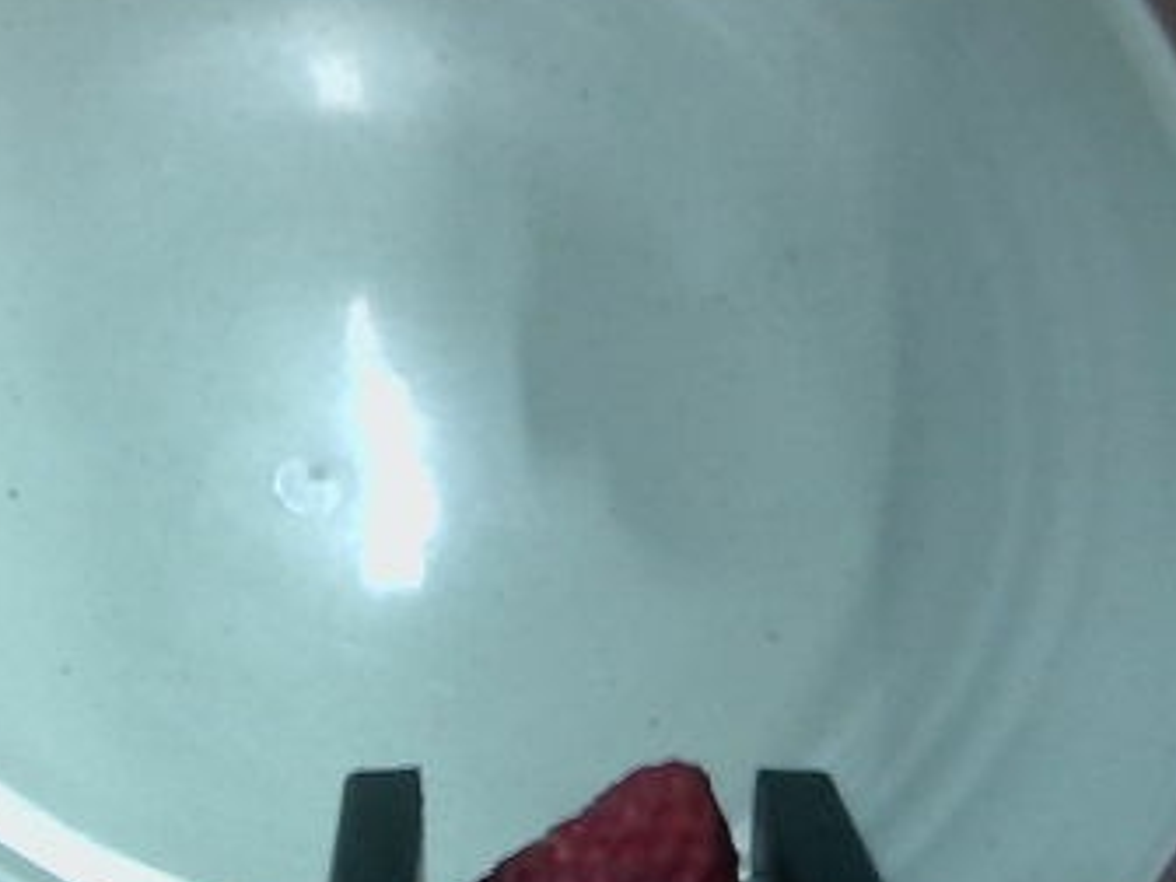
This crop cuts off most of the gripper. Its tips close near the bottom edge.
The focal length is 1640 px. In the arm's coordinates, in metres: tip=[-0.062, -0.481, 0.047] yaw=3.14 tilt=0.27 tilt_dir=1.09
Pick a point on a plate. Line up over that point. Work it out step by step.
Plate: at (173, 232)
Spot straight below the gripper: (593, 871)
Error right in the picture ~ -0.050 m
Error up in the picture ~ 0.050 m
Picture right, in the arm's axes = (cos(yaw), sin(yaw)) = (cos(3.14), sin(3.14)) = (-1.000, 0.002)
Picture up, in the arm's axes = (-sin(yaw), cos(yaw)) = (-0.002, -1.000)
Move = error right * picture right + error up * picture up = -0.050 * (-1.000, 0.002) + 0.050 * (-0.002, -1.000) = (0.050, -0.050) m
Target = tip + move = (-0.062, -0.481) + (0.050, -0.050) = (-0.012, -0.531) m
Length of the move = sqrt(0.050**2 + (-0.050)**2) = 0.071 m
Lined up to begin with (within 0.02 m)? 0.071 >= 0.02, so no
